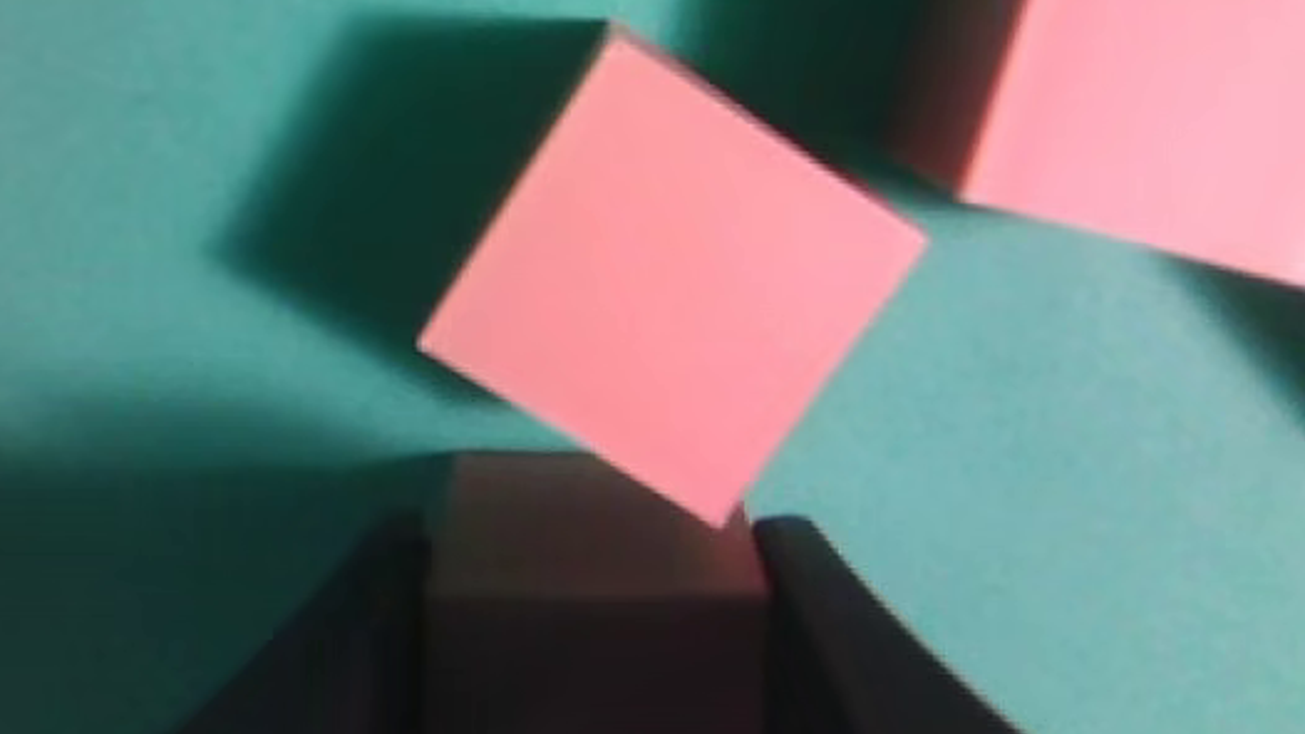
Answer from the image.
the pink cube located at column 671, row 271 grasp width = 3.0 cm
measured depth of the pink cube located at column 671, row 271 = 9.9 cm
